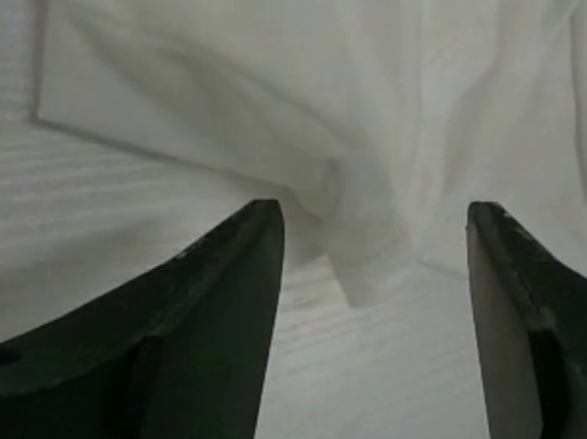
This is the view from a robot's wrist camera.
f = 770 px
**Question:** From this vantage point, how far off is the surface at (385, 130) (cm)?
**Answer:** The depth is 19.9 cm.

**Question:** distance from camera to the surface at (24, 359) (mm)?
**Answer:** 80 mm or so.

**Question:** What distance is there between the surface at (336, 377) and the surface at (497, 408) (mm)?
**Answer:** Best guess: 94 mm.

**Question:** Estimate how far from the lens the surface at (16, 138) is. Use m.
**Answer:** Close to 0.159 m.

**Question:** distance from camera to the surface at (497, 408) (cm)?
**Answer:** Somewhere near 11.9 cm.

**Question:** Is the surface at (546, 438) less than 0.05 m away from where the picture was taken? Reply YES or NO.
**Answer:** NO

